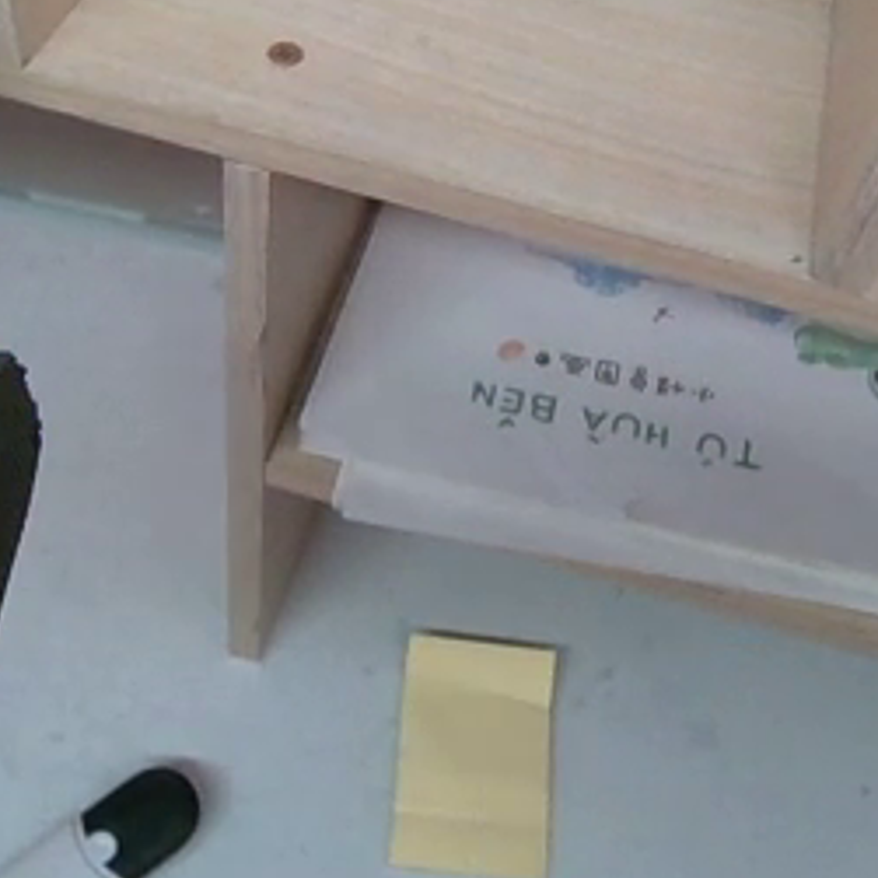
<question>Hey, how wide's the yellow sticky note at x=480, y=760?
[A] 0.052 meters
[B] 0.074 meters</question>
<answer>[A]</answer>
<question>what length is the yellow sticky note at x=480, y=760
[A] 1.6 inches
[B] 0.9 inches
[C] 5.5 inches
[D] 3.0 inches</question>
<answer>[D]</answer>
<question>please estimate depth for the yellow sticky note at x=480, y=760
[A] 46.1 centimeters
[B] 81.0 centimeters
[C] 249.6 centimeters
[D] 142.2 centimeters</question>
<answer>[A]</answer>
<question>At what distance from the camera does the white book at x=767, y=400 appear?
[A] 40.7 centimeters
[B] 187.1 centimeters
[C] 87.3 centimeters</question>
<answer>[A]</answer>
